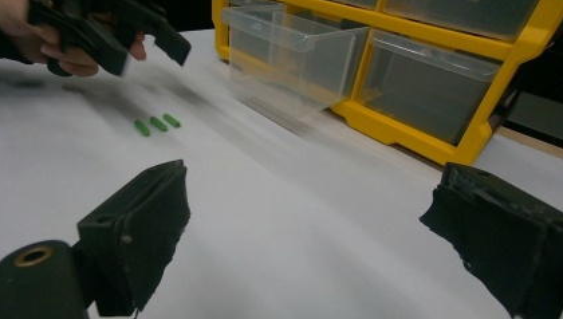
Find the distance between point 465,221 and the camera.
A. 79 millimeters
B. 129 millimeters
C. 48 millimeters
A
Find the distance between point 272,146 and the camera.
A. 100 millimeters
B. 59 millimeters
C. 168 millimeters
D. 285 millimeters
D
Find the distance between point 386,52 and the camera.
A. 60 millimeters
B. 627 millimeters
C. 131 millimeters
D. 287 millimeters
D
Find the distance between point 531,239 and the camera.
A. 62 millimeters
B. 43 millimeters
A
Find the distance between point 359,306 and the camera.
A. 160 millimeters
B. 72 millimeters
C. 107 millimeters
A
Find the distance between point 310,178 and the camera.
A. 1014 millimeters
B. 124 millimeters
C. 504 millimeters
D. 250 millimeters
D
